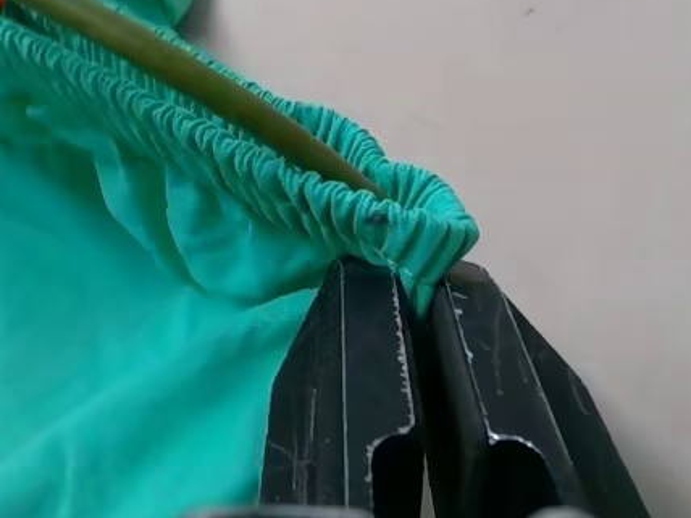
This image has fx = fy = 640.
The depth of point (x=338, y=212) is 3 in.
The depth of point (x=611, y=317) is 7 in.
The depth of point (x=570, y=123) is 8 in.
The depth of point (x=315, y=338) is 3 in.
The depth of point (x=454, y=309) is 3 in.
The depth of point (x=230, y=34) is 11 in.
